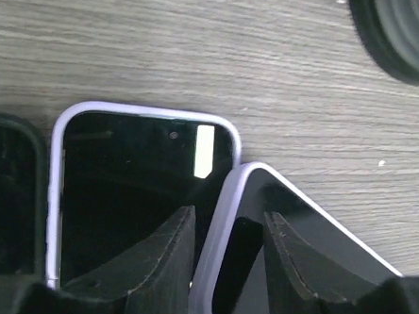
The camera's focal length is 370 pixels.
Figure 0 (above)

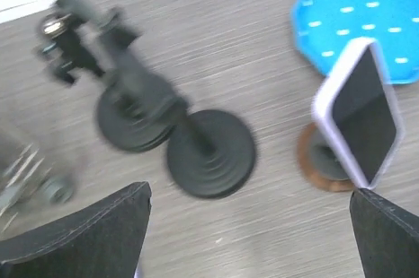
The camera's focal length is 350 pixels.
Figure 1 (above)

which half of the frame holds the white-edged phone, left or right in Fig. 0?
left
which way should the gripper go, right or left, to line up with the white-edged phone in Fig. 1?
right
